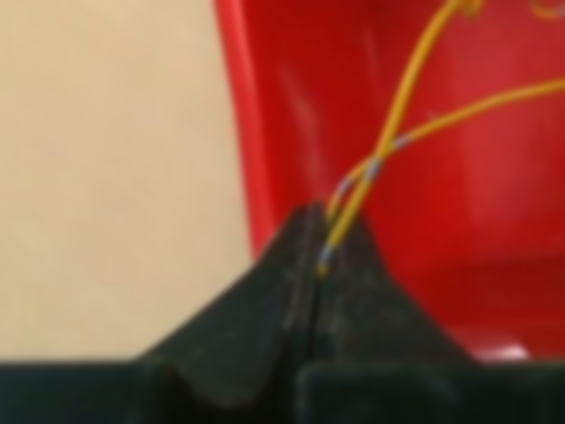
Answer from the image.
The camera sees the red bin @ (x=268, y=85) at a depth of 20.8 centimetres.
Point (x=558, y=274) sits 21.9 centimetres from the camera.
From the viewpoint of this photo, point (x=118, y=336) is 34.8 centimetres away.
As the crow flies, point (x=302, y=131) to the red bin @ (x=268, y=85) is 1.7 centimetres.
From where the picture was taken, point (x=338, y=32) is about 23.9 centimetres away.
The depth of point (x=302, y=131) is 21.7 centimetres.
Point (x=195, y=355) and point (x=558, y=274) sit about 16.4 centimetres from each other.
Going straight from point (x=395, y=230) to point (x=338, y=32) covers 6.8 centimetres.
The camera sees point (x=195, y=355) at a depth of 8.1 centimetres.
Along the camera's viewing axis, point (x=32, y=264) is 37.0 centimetres out.
